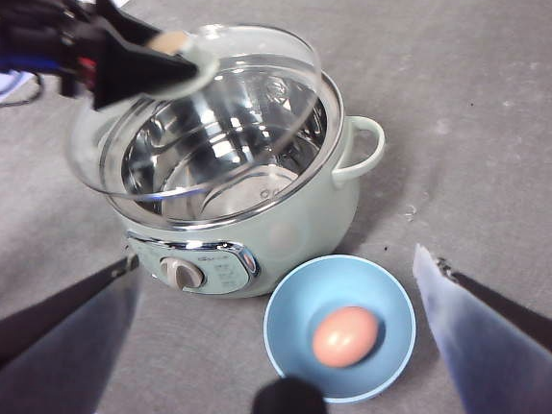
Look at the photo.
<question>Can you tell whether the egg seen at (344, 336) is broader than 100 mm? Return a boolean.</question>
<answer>False</answer>
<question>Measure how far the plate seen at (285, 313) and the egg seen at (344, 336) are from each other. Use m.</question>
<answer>0.056 m.</answer>
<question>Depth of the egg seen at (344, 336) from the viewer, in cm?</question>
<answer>35.4 cm.</answer>
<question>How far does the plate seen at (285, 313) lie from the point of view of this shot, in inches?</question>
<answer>15.0 in.</answer>
